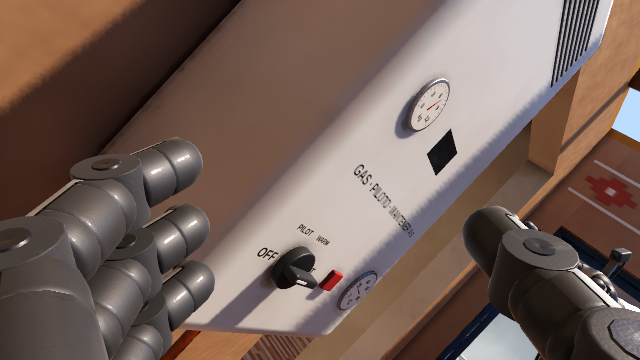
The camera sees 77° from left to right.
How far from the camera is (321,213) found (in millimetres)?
338

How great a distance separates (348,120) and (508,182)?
1.974m

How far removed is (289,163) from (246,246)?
70 millimetres

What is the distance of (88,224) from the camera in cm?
8.1

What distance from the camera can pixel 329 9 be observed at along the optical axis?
12.86 inches

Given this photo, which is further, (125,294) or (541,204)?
(541,204)

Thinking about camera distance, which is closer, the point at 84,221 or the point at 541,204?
the point at 84,221

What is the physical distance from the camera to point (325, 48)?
1.027 feet

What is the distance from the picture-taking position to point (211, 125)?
0.333m

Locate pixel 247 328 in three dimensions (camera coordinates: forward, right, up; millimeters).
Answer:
(383, -69, -142)

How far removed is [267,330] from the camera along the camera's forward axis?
41.6cm

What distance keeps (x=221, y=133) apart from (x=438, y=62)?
0.592ft

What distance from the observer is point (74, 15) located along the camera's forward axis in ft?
1.039

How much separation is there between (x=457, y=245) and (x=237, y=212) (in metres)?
1.908

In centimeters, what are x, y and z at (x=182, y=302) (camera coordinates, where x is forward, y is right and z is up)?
(12.8, -4.4, -3.9)

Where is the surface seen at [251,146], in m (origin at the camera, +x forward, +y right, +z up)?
(0.307, -0.052, 0.026)

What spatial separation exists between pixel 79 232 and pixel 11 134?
0.341m

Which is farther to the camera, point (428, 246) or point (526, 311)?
point (428, 246)

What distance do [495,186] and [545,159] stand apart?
1.521 feet

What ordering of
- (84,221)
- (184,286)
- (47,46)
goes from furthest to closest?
1. (47,46)
2. (184,286)
3. (84,221)

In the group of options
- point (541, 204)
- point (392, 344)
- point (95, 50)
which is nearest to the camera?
point (95, 50)

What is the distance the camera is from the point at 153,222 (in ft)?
0.395

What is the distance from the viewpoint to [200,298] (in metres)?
0.135
